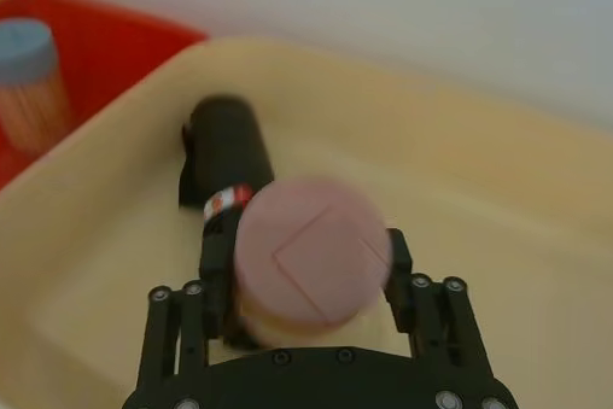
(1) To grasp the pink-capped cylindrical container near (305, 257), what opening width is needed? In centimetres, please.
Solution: 5.0 centimetres
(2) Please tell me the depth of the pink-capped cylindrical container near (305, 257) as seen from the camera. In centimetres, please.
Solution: 15.3 centimetres
